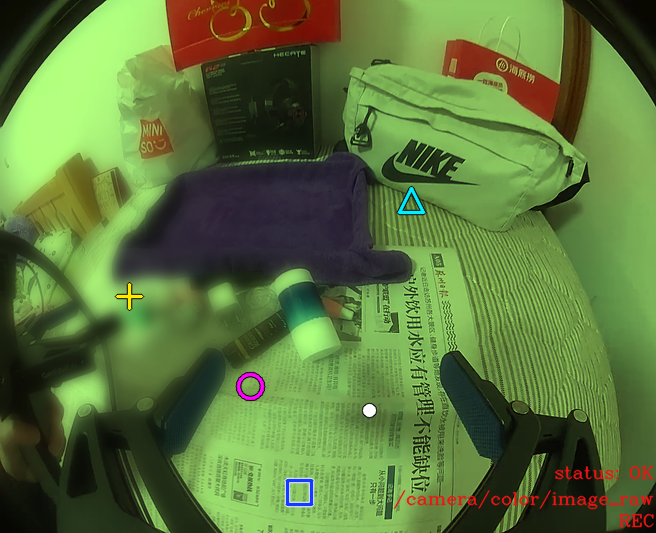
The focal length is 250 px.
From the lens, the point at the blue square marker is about 140 mm away.
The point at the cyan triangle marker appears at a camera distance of 368 mm.
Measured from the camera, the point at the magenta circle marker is 195 mm away.
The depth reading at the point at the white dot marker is 181 mm.
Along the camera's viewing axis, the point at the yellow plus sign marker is 257 mm out.
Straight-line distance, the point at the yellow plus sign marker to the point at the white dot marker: 324 mm.
